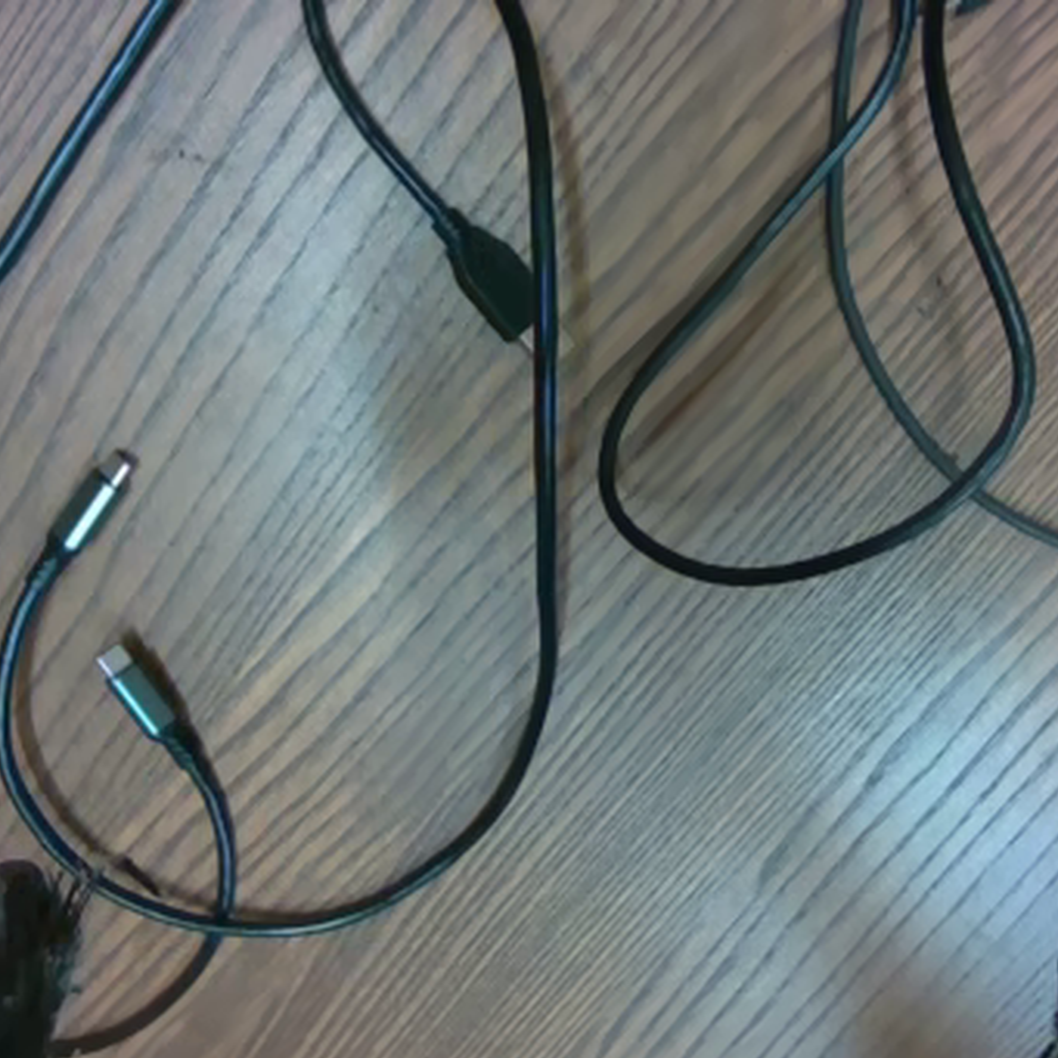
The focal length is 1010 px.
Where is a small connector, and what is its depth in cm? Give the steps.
Position in the image: (97, 494)
Edges: (59, 546), (128, 455)
Span in pixels = √((128 − 59)² + (546 − 455)²) = 114 px
True span ≈ 3.1 cm
Distance from the camera = focal length × true span ÷ span in pixels = 1010 × 3.1 ÷ 114 = 27.5 cm
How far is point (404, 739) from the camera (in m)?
0.303
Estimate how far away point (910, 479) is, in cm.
29.1
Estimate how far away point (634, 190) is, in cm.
26.7
